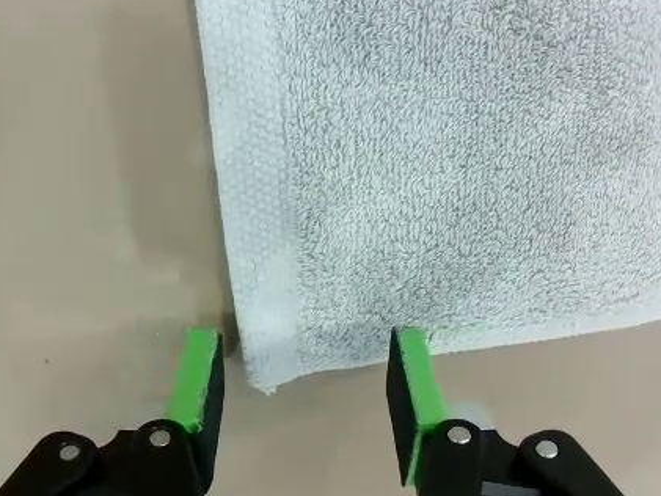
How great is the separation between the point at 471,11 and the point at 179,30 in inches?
2.68

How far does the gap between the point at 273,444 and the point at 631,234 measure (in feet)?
0.439

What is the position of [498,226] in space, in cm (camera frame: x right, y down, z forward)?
(4.6, -0.6, 15.3)

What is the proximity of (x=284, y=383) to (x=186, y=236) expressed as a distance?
57 millimetres

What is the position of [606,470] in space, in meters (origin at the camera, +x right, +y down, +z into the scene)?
(0.125, 0.100, 0.223)

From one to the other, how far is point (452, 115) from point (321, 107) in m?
0.033

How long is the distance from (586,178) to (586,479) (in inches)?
3.43

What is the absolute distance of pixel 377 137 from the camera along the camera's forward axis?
0.449ft

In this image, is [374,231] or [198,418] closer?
[198,418]

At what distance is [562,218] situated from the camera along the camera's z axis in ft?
0.508

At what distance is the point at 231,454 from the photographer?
0.182 metres

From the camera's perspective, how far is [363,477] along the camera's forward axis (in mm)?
197

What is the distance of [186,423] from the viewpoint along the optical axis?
0.113 metres

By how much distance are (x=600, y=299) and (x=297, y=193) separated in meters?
0.106

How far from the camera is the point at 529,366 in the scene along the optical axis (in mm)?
181

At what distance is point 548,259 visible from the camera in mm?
161

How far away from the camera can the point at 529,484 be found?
3.90 inches

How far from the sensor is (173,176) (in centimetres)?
13.4

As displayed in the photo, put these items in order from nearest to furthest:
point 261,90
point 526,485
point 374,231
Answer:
point 526,485
point 261,90
point 374,231

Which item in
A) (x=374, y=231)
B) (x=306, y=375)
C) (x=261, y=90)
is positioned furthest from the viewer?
(x=306, y=375)

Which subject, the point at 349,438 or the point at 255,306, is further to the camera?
the point at 349,438

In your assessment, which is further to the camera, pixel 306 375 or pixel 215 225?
pixel 306 375

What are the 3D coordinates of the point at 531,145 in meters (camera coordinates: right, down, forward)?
(0.053, -0.027, 0.143)
